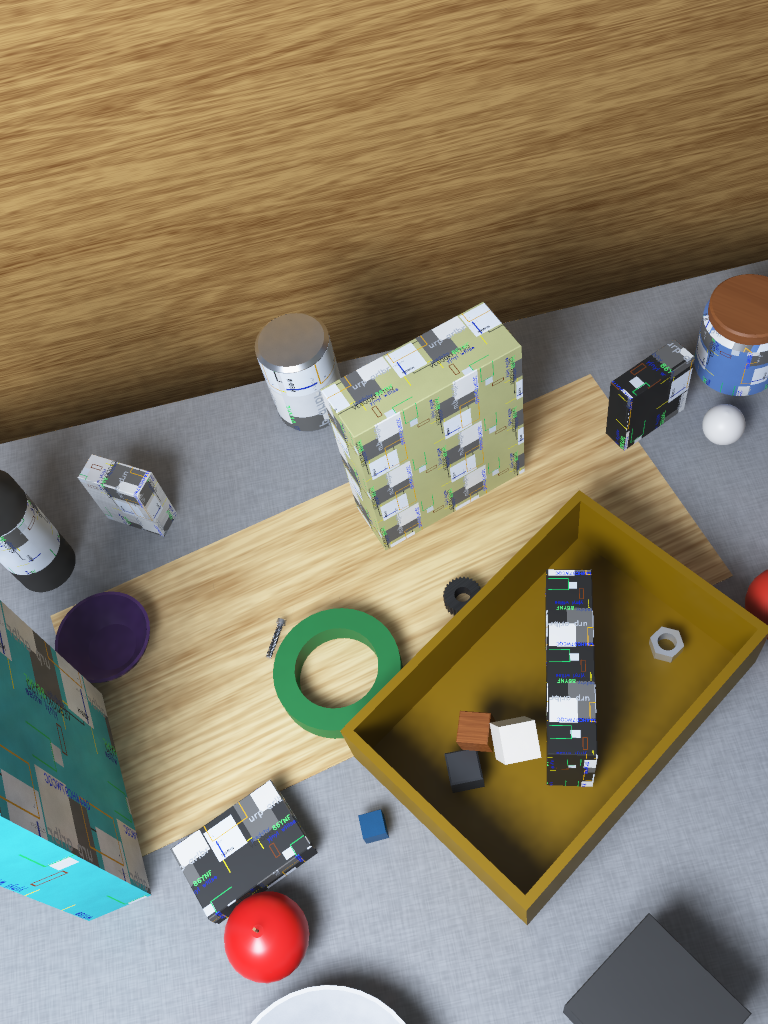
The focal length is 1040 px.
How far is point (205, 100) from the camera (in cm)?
107.4
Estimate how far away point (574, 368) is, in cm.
108.7
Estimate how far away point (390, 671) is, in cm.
92.3
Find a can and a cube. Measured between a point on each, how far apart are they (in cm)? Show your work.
Can: pixel (297, 368), depth ≈ 99.8 cm
Cube: pixel (515, 740), depth ≈ 82.4 cm
Difference in the image plane ≈ 37.0 cm
Depth difference = 99.8 - 82.4 = 17.4 cm
Total distance = sqrt(difference in the image plane^2 + depth difference^2) = sqrt(37.0^2 + 17.4^2) = 40.9 cm
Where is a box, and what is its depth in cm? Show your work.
Location: (648, 394)
Edge pixels: (606, 424), (692, 364)
Size in pixels = sqrt((692 - 606)^2 + (424 - 364)^2) = 105 px
Actual size ≈ 9.8 cm
Distance = focal length * actual size / size in pixels = 1040 * 9.8 / 105 = 97.1 cm
